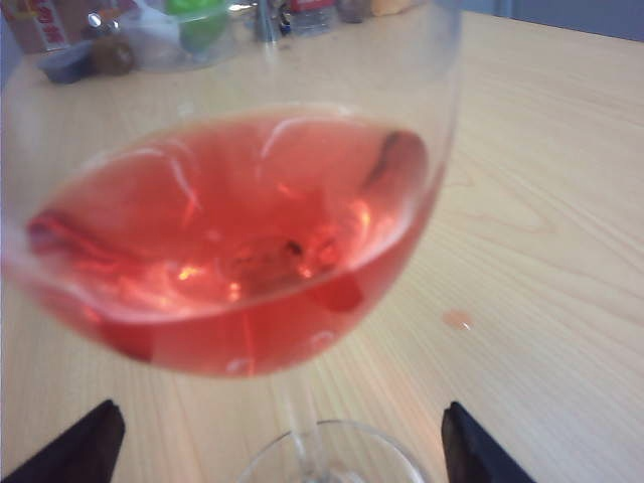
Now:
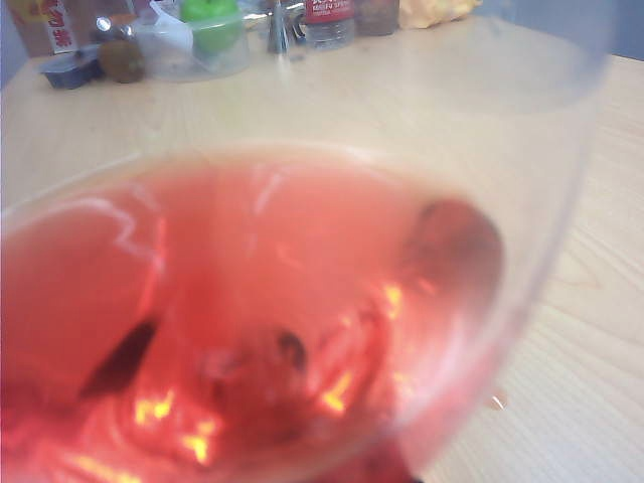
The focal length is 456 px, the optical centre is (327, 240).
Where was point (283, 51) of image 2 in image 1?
[269, 40]
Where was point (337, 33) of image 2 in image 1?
[321, 20]
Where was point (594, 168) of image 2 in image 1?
[556, 134]
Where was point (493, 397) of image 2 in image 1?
[462, 323]
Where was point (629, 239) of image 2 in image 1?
[583, 193]
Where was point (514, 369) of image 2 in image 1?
[480, 300]
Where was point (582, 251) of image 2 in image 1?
[541, 204]
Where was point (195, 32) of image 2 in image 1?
[181, 25]
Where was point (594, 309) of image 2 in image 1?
[549, 250]
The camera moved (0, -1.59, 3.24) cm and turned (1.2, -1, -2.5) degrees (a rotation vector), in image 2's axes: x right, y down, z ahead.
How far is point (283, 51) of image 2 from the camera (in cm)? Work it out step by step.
In image 1: (269, 40)
Lens distortion: small
Without the rotation = (269, 40) rotated by (-1.2, 1, 2.5) degrees = (286, 50)
Parallax in x = 286 - 283 = 3 px, too small to triangulate
Depth by eye ≈ 75.8 cm
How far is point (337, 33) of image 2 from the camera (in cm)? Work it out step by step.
In image 1: (321, 20)
Lens distortion: small
Without the rotation = (321, 20) rotated by (-1.2, 1, 2.5) degrees = (338, 32)
Parallax in x = 338 - 337 = 1 px, too small to triangulate
Depth by eye ≈ 70.4 cm
